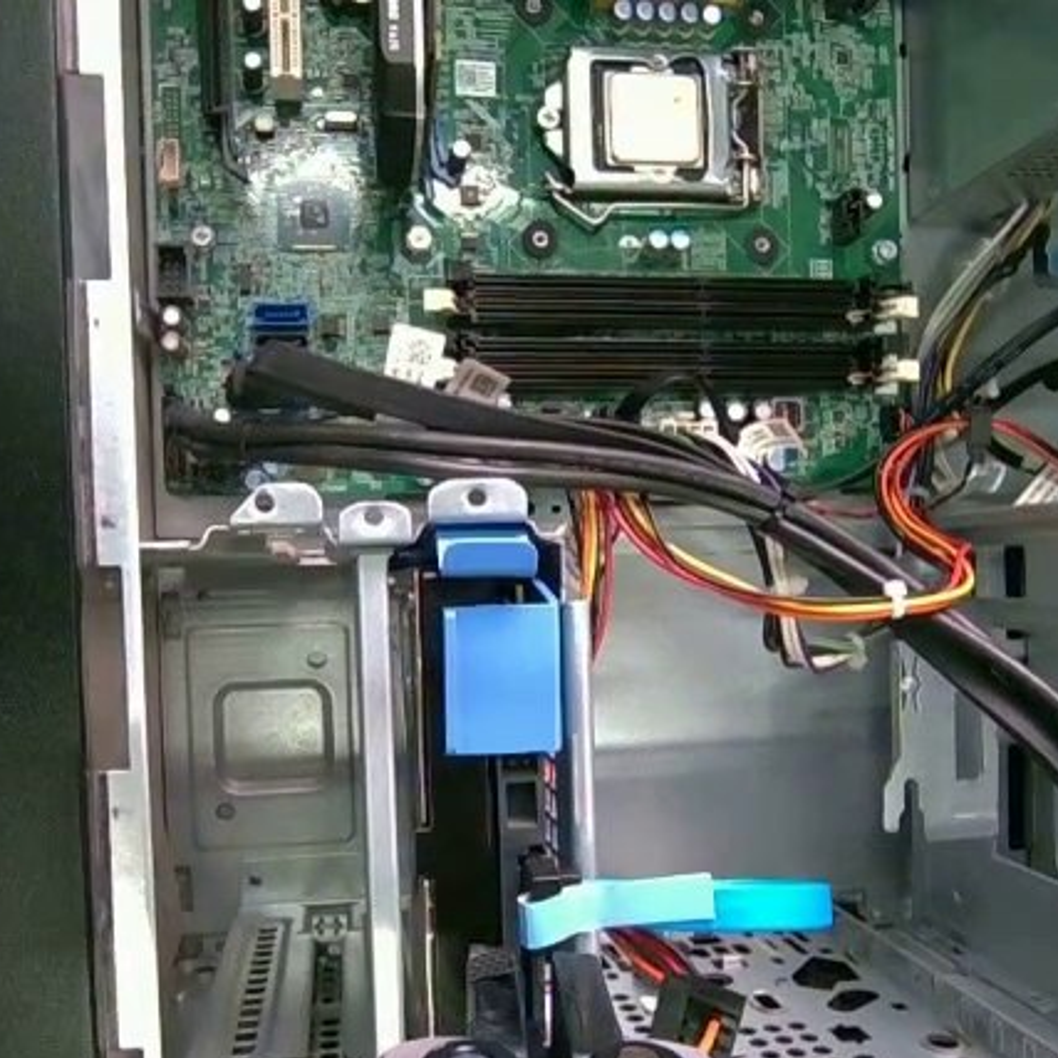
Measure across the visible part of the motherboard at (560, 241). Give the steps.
Physical span ≈ 24.5 cm
Opposite edges: (154, 241), (898, 241)
Span in pixels = 898 - 154 = 744 px
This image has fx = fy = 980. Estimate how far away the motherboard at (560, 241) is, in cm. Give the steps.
Depth = focal length × physical span / span in pixels = 980 × 24.5 / 744 = 32.3 cm
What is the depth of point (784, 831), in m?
0.350
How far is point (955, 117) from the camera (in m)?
0.316
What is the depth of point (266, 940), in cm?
29.1
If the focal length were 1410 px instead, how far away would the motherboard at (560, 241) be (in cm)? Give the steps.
Depth = focal length × physical span / span in pixels = 1410 × 24.5 / 744 = 46.4 cm
